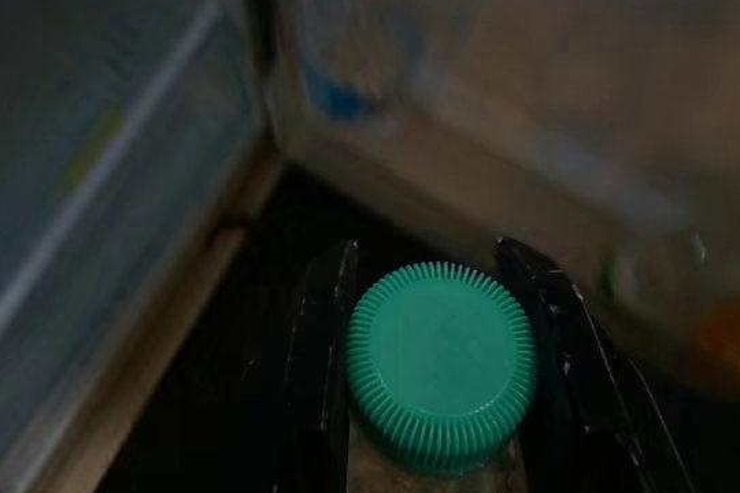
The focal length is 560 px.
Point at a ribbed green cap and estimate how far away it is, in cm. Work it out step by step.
Location: (441, 364)
Edges: (441, 262), (441, 474)
Apparent size = 474 − 262 = 212 px
Actual size ≈ 3.1 cm
Depth = focal length × actual size ÷ apparent size = 560 × 3.1 ÷ 212 = 8.2 cm
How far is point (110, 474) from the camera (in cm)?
58.6
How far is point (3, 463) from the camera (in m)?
0.499
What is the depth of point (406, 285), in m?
0.087
